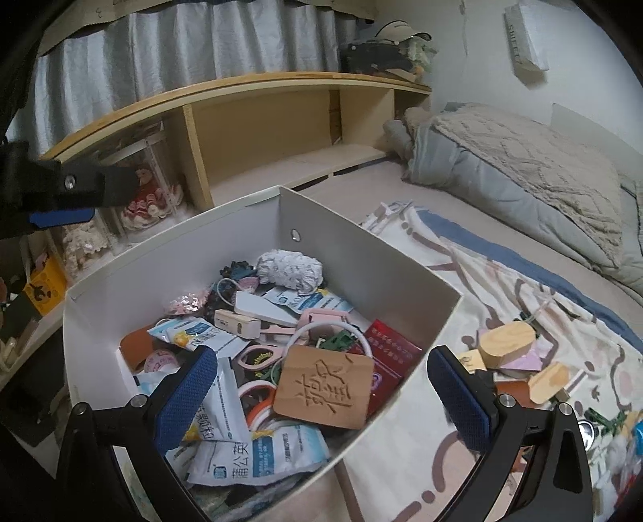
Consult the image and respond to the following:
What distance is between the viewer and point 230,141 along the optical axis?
2.103ft

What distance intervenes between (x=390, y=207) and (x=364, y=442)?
47.6 cm

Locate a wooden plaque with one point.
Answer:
[328, 386]

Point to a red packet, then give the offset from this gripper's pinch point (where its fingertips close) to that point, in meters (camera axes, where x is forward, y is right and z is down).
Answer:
(392, 343), offset (0.087, 0.061, 0.025)

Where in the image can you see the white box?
[406, 276]

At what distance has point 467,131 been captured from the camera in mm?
522

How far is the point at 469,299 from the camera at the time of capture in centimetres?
30.9

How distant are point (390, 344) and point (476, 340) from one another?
0.496 feet

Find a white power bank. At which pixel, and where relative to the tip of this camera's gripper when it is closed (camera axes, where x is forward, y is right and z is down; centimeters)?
(265, 307), offset (13.9, -6.6, -0.1)

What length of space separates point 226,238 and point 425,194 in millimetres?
535

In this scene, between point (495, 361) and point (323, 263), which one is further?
point (323, 263)

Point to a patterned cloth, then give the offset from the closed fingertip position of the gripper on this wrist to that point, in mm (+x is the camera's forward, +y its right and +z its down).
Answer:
[474, 281], offset (206, 234, -28)

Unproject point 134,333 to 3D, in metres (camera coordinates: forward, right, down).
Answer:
(0.234, -0.233, 0.071)

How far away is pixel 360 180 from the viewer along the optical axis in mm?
655

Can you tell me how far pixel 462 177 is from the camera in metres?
0.55

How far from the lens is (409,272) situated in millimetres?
223

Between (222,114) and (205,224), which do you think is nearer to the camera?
(205,224)

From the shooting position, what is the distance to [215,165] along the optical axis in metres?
0.65

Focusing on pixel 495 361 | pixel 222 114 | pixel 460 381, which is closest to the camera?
pixel 460 381

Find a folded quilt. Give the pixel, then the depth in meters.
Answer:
(522, 169), 0.458 meters

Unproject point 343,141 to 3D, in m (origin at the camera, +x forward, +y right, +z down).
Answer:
(0.944, 0.085, -0.570)

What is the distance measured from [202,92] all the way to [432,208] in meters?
0.57

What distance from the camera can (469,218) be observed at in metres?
0.52
